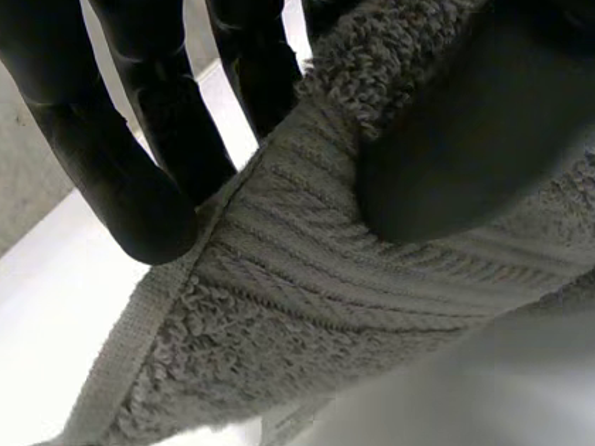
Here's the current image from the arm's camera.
Q: Let me know the depth of point (x=111, y=75).
A. 27.6 in
B. 60.5 in
A: A
Q: What depth does the camera see point (x=383, y=425) at?
A. 8.7 in
B. 5.3 in
A: A
Q: Which of point (x=9, y=313) or point (x=6, y=244) is the shorter distance from the camera?
A. point (x=9, y=313)
B. point (x=6, y=244)
A: A
